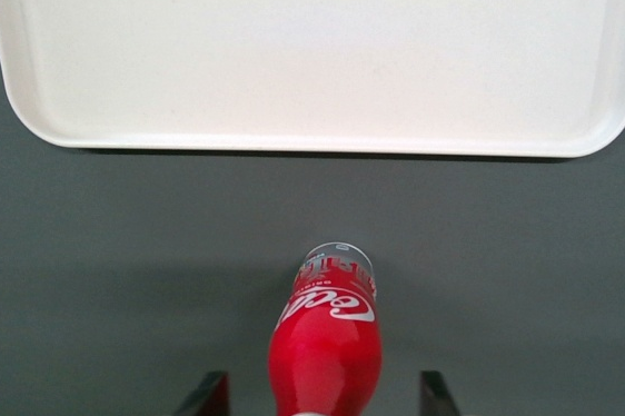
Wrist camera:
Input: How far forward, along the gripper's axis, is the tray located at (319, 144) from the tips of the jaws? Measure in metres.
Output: The tray located at (319, 144): 0.131m.
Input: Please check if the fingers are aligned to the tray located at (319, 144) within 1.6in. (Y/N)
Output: N
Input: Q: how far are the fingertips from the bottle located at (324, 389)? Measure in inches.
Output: Estimated at 0.4in.
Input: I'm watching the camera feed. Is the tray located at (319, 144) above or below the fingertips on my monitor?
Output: The tray located at (319, 144) appears above the fingertips in the picture.
